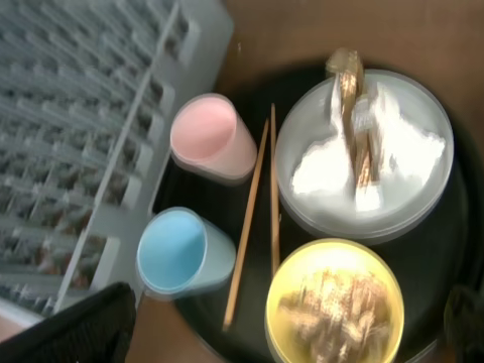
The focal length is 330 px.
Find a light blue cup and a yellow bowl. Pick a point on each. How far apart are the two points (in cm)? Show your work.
Light blue cup: pixel (187, 250), depth: about 35.4 cm
Yellow bowl: pixel (335, 253), depth: about 31.8 cm
Offset in the image plane: about 15.5 cm
Depth offset = 35.4 - 31.8 = 3.6 cm
Distance = sqrt(offset in the image plane^2 + depth offset^2) = sqrt(15.5^2 + 3.6^2) = 15.9 cm
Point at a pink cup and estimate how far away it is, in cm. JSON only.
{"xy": [212, 140], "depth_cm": 37.3}
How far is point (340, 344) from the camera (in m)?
0.290
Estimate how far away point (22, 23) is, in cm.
57.6
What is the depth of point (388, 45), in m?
0.405
